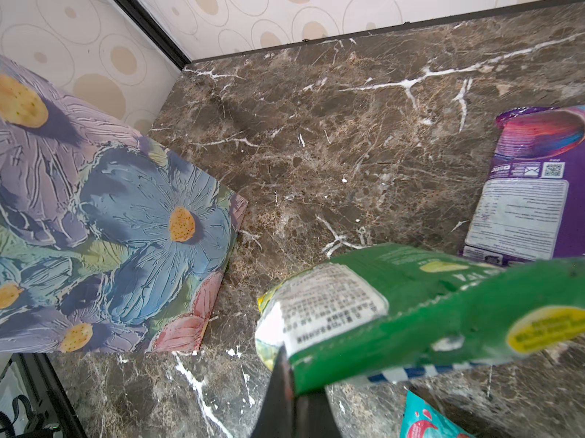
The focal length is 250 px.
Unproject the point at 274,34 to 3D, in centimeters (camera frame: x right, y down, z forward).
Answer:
(-3.9, -36.7, 51.7)

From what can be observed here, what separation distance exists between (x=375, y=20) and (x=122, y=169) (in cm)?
44.1

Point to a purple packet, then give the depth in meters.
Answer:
(571,190), 0.183 meters

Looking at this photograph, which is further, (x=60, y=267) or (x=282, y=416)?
(x=60, y=267)

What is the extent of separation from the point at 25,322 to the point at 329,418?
9.35 inches

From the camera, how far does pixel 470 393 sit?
20.1cm

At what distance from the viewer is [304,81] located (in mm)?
425

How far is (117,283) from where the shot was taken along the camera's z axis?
0.744 ft

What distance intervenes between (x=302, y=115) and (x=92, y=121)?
11.19 inches

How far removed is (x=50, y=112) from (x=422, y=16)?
47.2 cm

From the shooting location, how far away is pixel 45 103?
161 millimetres

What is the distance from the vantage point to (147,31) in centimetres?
62.3

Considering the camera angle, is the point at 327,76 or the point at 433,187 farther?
the point at 327,76

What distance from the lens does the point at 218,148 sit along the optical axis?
47.5 cm

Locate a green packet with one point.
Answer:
[440, 311]

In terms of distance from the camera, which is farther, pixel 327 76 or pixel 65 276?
pixel 327 76

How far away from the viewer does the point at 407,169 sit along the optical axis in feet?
0.943

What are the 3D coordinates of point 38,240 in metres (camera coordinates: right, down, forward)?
(-0.171, 0.014, 0.168)

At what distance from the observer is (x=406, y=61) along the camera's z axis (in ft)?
1.116
